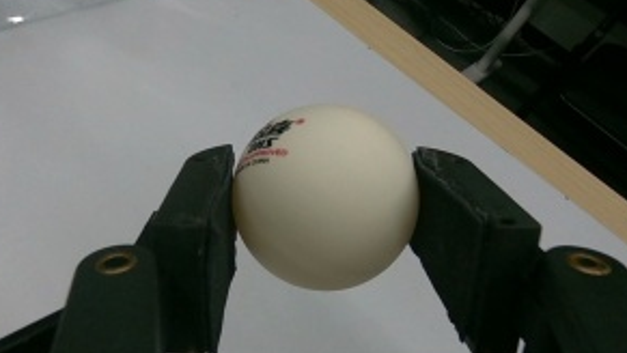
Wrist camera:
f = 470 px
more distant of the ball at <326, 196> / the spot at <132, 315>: the ball at <326, 196>
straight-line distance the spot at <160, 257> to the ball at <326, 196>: 3.1 cm
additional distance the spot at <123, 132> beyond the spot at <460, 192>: 19.2 cm
